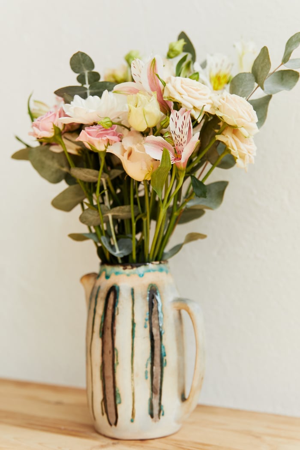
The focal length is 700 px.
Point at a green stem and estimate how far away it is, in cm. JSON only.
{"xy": [133, 219], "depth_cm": 82.3}
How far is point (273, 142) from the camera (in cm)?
93.5
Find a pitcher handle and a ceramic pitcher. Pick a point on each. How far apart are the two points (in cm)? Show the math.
Pitcher handle: at (199, 352), depth ≈ 83.8 cm
Ceramic pitcher: at (139, 352), depth ≈ 82.1 cm
Gap in the image plane ≈ 7.2 cm
Depth gap = 83.8 - 82.1 = 1.7 cm
Straight-line distance = √(gap in the image plane² + depth gap²) = √(7.2² + 1.7²) = 7.4 cm
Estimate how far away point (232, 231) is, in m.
0.962
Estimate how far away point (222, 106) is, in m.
0.759
